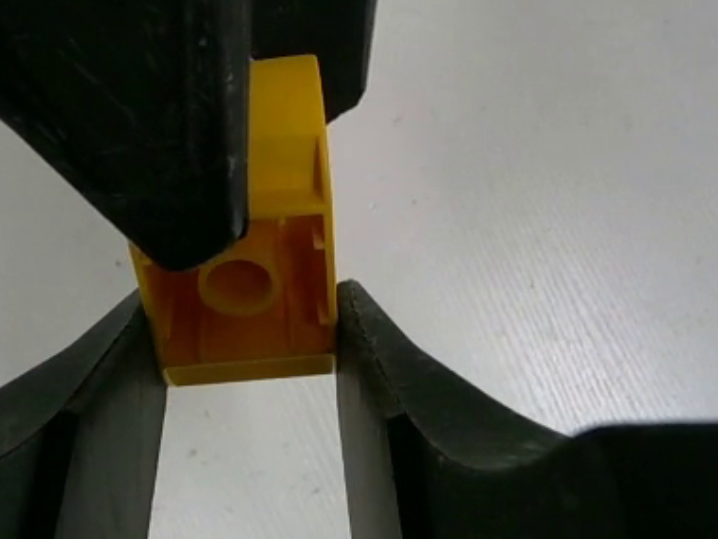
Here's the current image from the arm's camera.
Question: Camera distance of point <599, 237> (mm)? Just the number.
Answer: 345

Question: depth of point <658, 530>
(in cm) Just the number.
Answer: 3.4

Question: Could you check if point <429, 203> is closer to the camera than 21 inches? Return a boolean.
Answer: true

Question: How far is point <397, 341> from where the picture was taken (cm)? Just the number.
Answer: 11.2

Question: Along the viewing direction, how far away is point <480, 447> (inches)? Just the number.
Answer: 2.9

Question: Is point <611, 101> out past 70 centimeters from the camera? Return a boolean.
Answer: false

